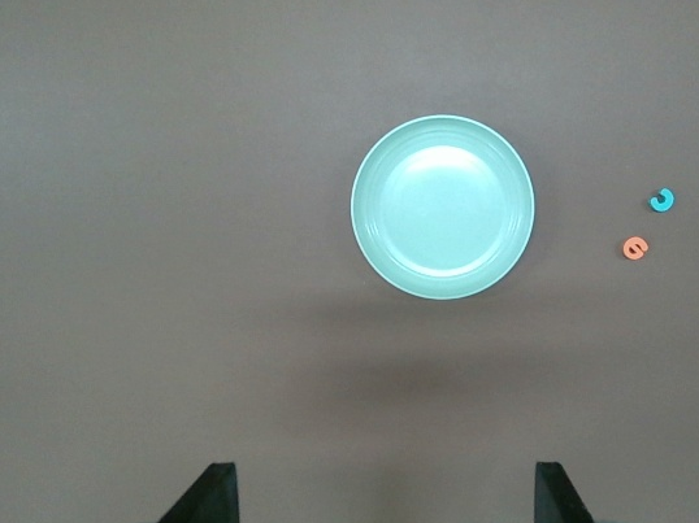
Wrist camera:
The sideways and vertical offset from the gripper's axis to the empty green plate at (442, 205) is 3.5 cm to the right and 11.3 cm up.
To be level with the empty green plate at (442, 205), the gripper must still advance 40.8 cm.
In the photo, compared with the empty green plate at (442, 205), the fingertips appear lower.
